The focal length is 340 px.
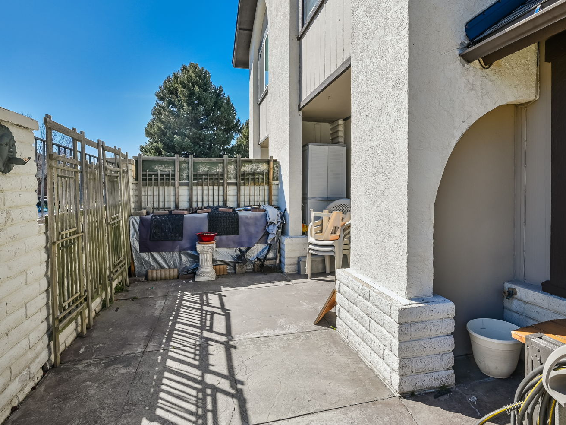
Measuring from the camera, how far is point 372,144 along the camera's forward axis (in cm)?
298

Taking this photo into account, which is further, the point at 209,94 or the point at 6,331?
the point at 209,94

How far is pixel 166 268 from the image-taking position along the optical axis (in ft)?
21.2

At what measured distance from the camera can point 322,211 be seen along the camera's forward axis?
6.56m

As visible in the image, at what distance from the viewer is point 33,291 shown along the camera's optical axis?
9.88 ft

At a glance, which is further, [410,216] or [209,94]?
[209,94]

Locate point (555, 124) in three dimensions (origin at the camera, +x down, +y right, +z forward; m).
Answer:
(-0.71, 2.20, 2.51)

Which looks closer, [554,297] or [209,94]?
[554,297]

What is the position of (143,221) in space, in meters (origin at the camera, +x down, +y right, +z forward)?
(0.14, -2.46, 6.44)

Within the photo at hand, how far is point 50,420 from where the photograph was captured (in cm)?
252

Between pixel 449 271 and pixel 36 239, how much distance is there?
356cm

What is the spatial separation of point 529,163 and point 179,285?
5.20m

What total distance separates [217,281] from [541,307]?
4.72 meters

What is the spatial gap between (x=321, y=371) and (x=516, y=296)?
185cm

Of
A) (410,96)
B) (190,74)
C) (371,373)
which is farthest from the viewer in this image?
(190,74)

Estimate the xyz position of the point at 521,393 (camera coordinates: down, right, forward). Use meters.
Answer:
(0.89, 1.19, 1.62)

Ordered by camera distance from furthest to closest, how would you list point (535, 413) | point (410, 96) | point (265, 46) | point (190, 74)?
point (190, 74) > point (265, 46) > point (410, 96) > point (535, 413)

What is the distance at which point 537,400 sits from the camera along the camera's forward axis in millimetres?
1508

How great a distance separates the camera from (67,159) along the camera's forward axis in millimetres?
3681

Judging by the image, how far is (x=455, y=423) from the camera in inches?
85.3

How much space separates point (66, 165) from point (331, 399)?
338cm

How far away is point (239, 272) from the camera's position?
6645 mm

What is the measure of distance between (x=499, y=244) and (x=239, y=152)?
67.4 ft
